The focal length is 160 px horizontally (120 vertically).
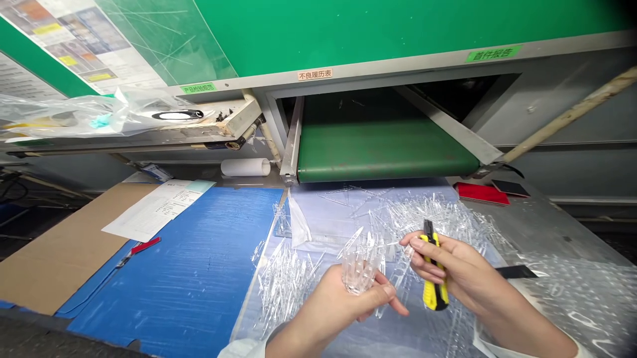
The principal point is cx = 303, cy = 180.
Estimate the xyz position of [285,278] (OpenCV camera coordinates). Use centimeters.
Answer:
(-3.7, 27.5, 33.1)

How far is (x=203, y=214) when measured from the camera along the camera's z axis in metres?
0.521

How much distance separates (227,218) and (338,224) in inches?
13.31

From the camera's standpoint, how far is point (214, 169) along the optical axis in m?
0.704

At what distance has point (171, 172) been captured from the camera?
0.743 metres

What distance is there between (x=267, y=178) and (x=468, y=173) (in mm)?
581

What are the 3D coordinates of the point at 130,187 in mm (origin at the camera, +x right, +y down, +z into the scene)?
(-764, 41, 693)

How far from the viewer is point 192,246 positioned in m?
0.443

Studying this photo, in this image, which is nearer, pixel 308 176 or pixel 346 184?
pixel 308 176

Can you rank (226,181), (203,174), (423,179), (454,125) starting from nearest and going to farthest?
1. (454,125)
2. (423,179)
3. (226,181)
4. (203,174)

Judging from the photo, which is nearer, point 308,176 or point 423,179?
point 308,176

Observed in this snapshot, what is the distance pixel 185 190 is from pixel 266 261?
1.616ft

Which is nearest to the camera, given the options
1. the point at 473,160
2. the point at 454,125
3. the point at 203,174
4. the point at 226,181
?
the point at 473,160

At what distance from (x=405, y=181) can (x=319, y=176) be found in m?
0.297

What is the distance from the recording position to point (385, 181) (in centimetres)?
51.2

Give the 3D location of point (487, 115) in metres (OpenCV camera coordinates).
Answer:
(0.485, -0.226, 0.411)

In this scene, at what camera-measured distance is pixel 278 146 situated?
54.8cm

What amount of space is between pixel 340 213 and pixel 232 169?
0.440 metres

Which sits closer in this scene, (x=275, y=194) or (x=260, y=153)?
(x=275, y=194)

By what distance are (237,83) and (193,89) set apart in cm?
11.4

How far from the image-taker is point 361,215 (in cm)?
43.1

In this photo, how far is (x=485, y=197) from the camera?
432mm

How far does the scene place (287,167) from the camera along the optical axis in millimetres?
419
